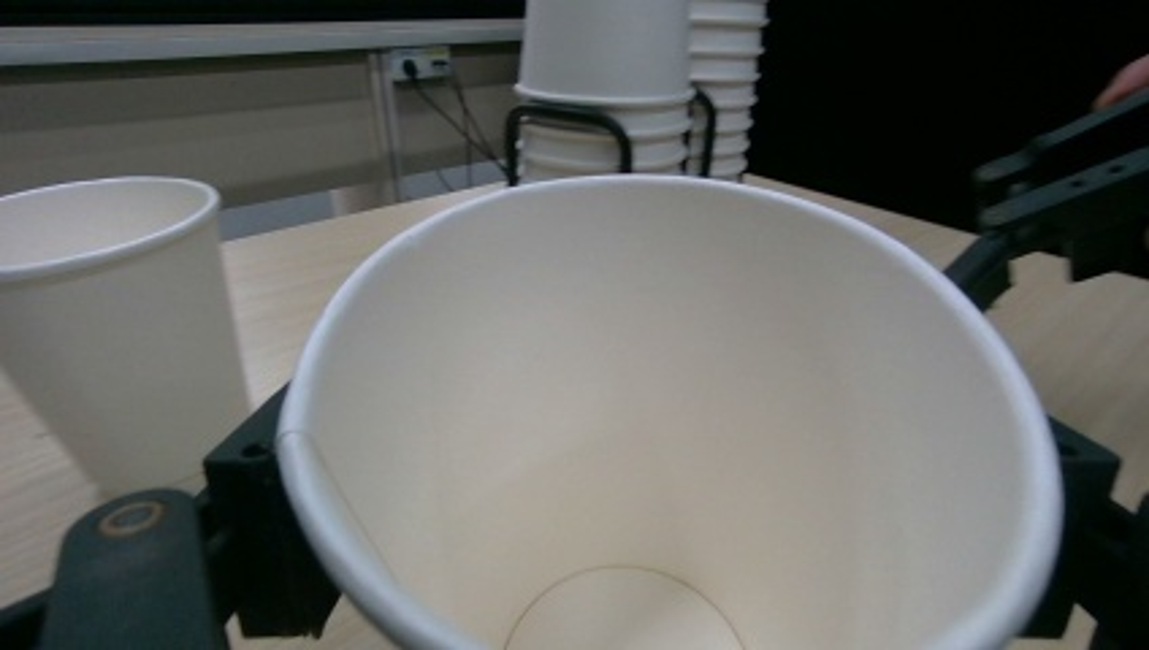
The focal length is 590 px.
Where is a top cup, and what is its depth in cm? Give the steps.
Location: (605, 47)
Edges: (524, 52), (686, 52)
Size in pixels = 686 − 524 = 162 px
Physical size ≈ 7.5 cm
Depth = focal length × physical size / size in pixels = 590 × 7.5 / 162 = 27.3 cm
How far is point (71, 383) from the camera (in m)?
0.196
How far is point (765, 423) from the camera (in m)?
0.117
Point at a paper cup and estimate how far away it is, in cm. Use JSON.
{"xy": [665, 426], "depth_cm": 13.9}
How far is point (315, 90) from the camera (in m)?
1.527
